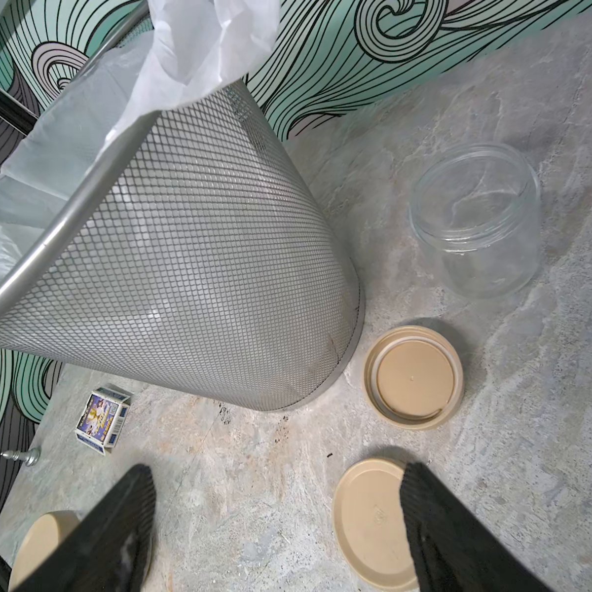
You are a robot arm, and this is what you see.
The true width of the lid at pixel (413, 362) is 0.081 m.
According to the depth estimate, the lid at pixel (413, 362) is 0.299 m from the camera.
